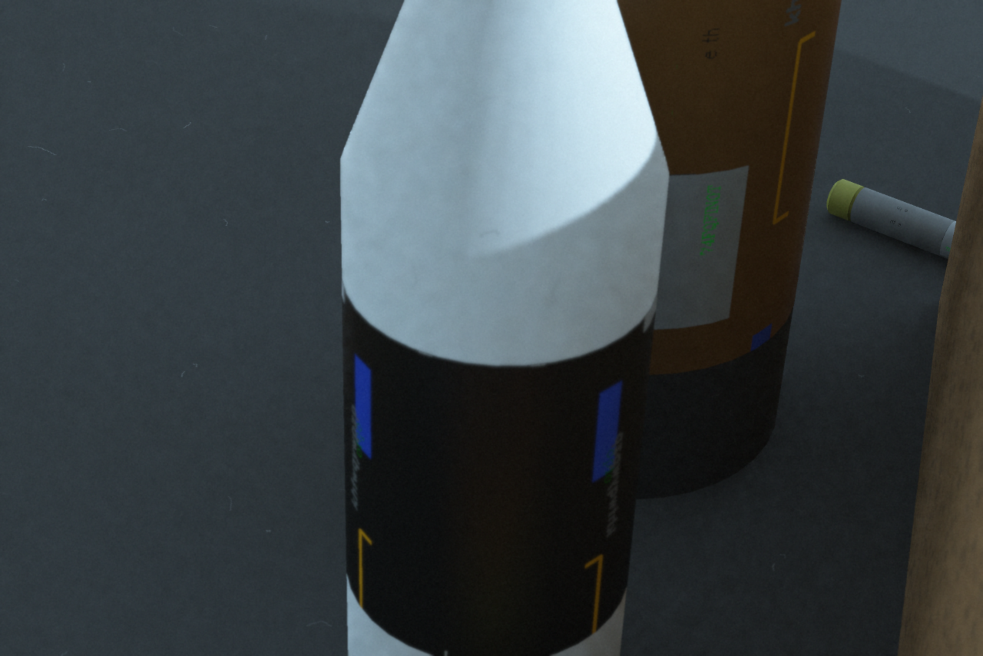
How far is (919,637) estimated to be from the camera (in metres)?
0.37

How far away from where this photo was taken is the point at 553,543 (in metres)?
0.36

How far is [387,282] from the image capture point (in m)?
0.34

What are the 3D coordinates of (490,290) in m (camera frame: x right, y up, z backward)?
(0.000, 0.006, -0.326)

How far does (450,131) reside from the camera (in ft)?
1.04

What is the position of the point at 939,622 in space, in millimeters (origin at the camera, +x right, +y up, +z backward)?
(77, -51, -327)

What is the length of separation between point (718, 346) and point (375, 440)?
128 millimetres

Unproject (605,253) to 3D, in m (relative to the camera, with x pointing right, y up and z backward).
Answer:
(0.020, 0.013, -0.328)

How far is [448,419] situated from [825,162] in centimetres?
30.8

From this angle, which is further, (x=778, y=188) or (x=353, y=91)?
(x=353, y=91)

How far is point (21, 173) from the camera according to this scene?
0.60 meters

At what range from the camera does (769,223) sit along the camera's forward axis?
1.462 ft

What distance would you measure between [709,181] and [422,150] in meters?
0.12

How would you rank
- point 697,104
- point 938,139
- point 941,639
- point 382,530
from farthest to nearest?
point 938,139
point 697,104
point 382,530
point 941,639

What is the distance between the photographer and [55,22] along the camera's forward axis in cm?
68.2

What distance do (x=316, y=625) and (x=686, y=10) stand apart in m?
0.17

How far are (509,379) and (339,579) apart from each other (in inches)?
5.29

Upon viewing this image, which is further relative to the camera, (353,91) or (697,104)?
(353,91)

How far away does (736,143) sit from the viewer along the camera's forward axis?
16.72 inches

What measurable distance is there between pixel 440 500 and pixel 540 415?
2.8 cm

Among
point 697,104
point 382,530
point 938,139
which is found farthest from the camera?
point 938,139

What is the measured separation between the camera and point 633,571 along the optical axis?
18.15 inches
